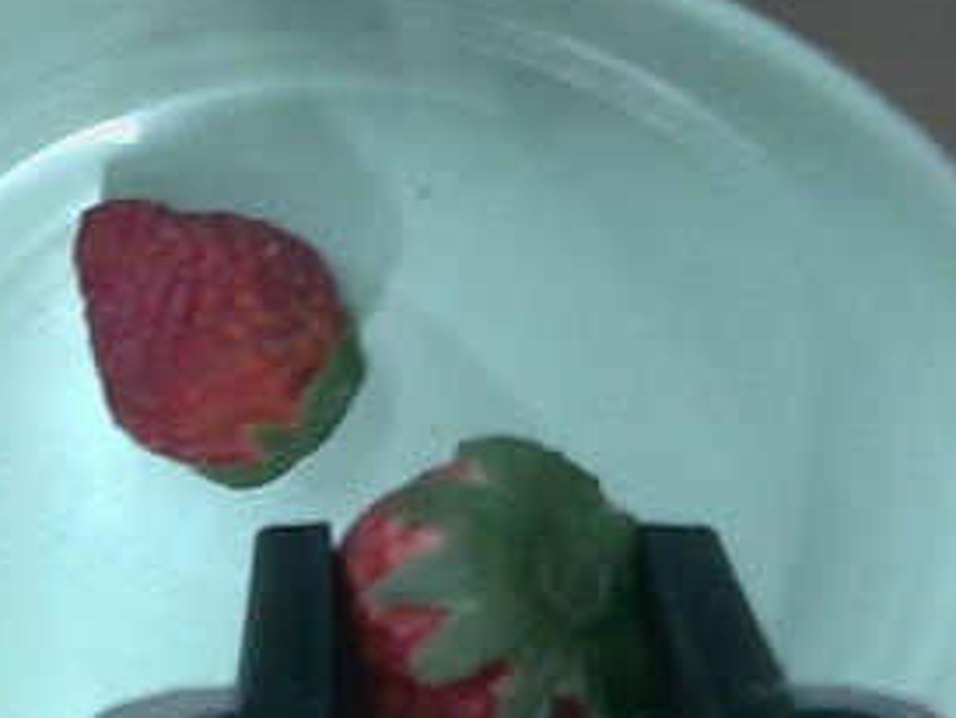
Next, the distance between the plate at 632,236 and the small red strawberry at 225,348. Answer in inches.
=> around 2.1 inches
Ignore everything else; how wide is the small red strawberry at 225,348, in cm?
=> around 3.0 centimetres
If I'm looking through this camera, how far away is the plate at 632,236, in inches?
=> around 8.0 inches
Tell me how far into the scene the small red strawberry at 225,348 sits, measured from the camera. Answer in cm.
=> around 19.3 centimetres
